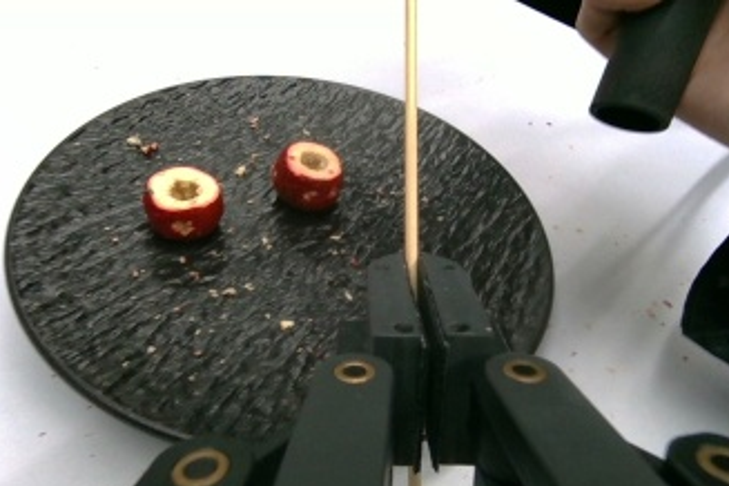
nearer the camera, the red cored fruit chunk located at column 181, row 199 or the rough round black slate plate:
rough round black slate plate
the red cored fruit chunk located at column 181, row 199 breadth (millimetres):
28
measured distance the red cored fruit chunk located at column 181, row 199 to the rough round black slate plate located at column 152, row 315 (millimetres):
52
